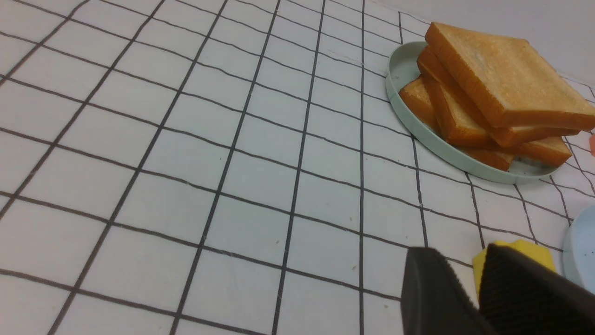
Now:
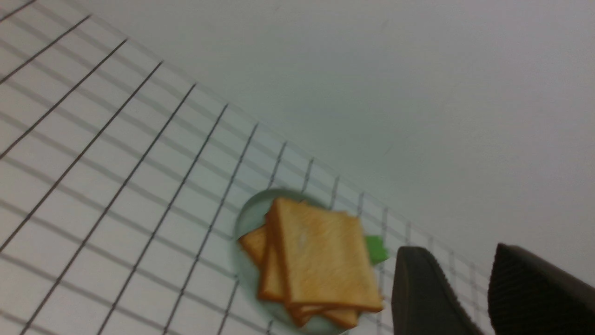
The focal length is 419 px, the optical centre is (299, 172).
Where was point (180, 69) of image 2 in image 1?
out of view
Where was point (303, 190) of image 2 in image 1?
hidden
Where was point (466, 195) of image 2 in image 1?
out of view
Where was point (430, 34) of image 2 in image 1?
out of view
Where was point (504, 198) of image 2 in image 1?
out of view
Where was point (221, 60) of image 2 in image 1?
out of view
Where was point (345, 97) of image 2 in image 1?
out of view
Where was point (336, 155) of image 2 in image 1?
out of view
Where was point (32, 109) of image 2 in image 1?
out of view
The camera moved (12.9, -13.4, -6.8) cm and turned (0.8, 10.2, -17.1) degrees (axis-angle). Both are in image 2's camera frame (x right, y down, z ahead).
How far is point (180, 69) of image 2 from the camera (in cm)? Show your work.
Match in image 1: out of view, so can't triangulate
Depth by eye ≈ 56.9 cm
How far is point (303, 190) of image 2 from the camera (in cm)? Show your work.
Match in image 1: hidden, so can't triangulate
Depth by eye ≈ 61.1 cm
